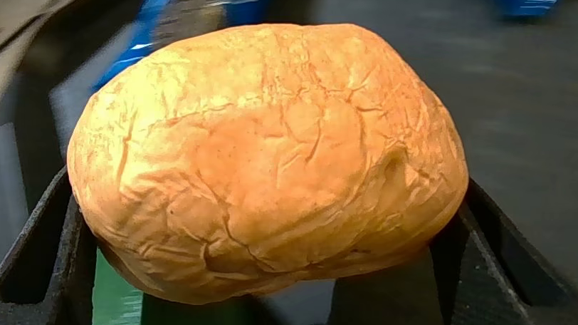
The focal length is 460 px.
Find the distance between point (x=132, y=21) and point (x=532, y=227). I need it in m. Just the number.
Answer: 0.218
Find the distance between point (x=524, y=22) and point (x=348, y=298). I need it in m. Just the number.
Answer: 0.129
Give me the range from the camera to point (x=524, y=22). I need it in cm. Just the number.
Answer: 19.8
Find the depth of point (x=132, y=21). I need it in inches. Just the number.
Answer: 10.1
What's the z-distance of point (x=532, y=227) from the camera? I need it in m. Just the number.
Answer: 0.167
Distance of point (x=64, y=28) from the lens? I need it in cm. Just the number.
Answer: 26.2
